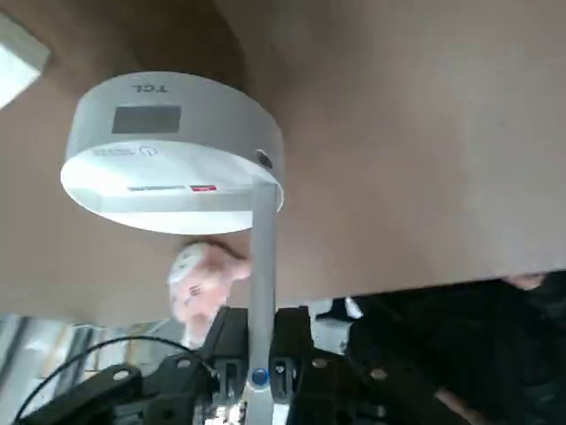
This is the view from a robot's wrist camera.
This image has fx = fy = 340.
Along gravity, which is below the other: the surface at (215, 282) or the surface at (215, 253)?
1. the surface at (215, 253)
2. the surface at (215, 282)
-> 1
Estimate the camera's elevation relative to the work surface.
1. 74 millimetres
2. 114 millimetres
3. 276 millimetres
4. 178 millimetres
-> 4
